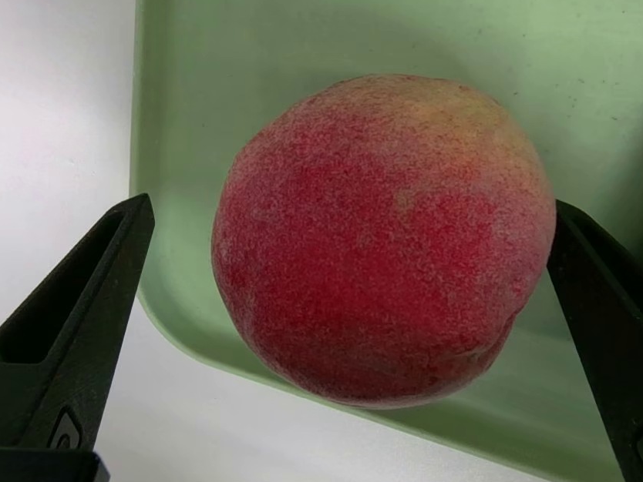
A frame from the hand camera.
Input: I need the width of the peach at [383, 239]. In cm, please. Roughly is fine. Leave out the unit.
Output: 6
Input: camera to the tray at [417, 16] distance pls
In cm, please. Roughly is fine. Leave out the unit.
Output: 13
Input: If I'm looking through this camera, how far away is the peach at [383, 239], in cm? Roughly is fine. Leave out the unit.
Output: 8
